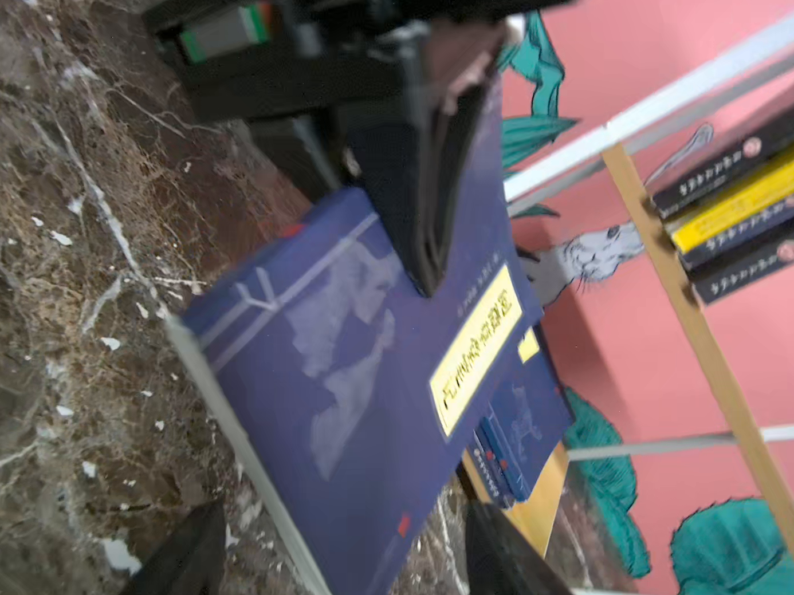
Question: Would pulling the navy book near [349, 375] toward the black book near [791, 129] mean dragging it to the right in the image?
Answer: Yes

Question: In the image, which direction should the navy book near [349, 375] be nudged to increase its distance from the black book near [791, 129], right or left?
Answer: Left

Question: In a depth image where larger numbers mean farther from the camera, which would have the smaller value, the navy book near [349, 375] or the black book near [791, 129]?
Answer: The navy book

